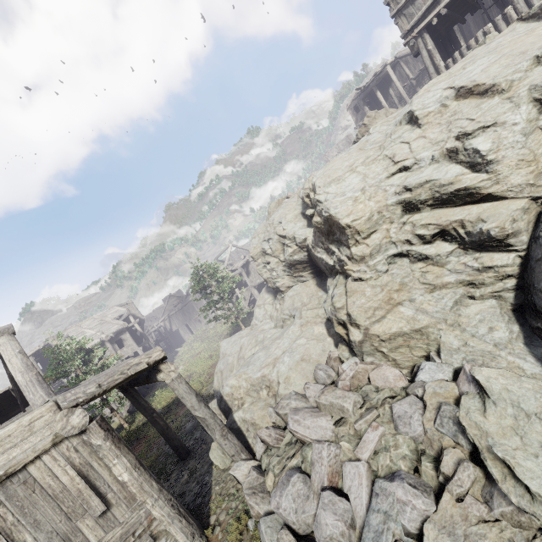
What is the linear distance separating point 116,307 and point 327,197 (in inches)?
1326

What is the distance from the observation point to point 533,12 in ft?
21.1

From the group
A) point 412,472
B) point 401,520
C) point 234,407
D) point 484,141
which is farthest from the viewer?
point 234,407

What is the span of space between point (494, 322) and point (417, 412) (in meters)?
2.43

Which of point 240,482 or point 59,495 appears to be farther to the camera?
point 240,482

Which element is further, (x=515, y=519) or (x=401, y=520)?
(x=401, y=520)

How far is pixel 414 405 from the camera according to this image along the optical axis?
16.9ft

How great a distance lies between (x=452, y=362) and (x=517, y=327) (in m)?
1.36

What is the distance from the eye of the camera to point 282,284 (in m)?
13.7

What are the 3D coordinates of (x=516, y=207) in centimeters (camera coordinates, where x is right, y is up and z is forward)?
(482, 126, 532)

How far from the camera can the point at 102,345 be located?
27266 millimetres

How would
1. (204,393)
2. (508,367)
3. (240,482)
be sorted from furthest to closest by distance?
(204,393), (240,482), (508,367)

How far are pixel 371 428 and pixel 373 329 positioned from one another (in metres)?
2.26

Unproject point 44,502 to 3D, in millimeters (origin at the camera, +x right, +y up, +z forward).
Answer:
(-4346, -4444, 5199)

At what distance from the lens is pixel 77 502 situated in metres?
5.46

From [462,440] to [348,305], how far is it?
12.0ft

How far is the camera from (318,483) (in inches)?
197

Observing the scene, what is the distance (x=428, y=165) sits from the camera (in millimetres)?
6434

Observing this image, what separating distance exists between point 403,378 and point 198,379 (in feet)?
58.0

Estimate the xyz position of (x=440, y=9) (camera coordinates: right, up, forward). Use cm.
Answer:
(681, 1048, 1087)

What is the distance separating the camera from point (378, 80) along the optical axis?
1178 inches

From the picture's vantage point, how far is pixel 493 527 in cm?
351

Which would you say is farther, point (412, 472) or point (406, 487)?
point (412, 472)
